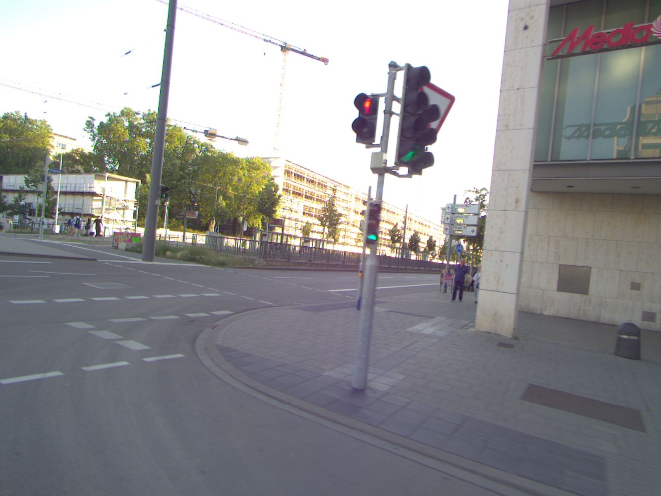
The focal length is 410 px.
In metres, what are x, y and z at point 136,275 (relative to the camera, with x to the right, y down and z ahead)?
(-6.16, 0.83, 13.16)

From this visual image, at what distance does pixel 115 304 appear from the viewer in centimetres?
816

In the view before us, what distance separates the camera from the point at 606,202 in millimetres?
13256

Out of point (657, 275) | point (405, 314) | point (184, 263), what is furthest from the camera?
point (184, 263)

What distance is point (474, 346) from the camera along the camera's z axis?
777cm

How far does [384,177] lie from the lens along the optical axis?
4726mm

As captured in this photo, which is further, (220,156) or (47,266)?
(220,156)

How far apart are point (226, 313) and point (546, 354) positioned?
6.48m

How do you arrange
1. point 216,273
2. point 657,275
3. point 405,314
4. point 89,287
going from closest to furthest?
1. point 89,287
2. point 405,314
3. point 657,275
4. point 216,273

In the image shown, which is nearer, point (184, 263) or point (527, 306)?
point (527, 306)

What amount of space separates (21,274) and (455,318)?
37.7 ft

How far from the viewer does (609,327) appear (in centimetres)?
1277

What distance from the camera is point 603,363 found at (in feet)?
24.2

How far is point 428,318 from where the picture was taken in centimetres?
1094

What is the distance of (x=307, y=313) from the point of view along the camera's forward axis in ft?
32.2

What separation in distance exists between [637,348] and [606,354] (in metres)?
0.58

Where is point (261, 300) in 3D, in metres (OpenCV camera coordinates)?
(-1.89, 1.40, 11.30)

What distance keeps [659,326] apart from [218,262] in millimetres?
18732

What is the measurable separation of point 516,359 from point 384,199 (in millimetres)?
4248

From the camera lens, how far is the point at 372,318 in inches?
184

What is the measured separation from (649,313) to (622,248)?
208cm

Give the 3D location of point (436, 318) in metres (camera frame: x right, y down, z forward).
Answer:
(2.92, 1.86, 11.09)
